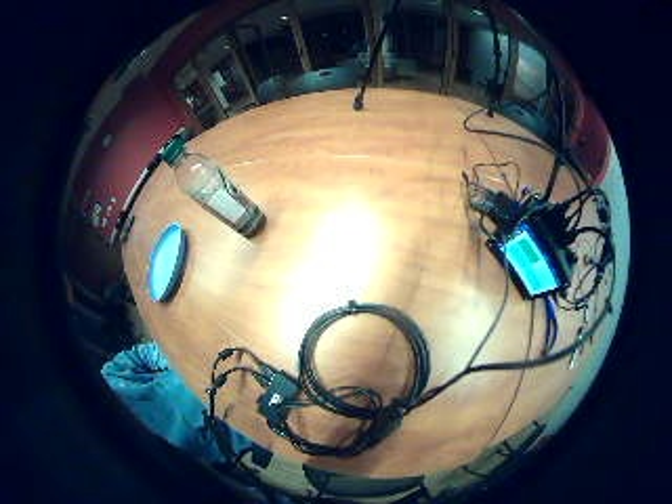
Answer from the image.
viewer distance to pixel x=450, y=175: 25.1 cm.
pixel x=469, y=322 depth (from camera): 15.9 cm.
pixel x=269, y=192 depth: 32.6 cm.
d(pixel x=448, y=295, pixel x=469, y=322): 5.1 cm.
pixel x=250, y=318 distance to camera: 21.9 cm.
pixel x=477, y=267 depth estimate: 18.3 cm.
